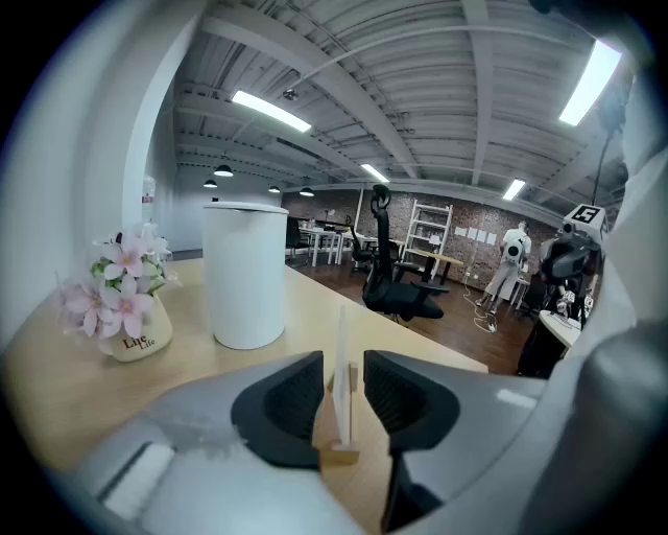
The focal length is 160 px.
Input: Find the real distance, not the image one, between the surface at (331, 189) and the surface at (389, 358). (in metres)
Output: 5.637 m.
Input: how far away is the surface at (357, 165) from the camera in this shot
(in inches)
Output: 154.9 in.
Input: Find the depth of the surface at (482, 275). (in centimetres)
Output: 320.7 cm.
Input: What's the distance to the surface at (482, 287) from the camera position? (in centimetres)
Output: 323.9 cm.
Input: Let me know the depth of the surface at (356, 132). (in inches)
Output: 98.5 in.
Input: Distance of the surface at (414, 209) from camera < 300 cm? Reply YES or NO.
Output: NO.
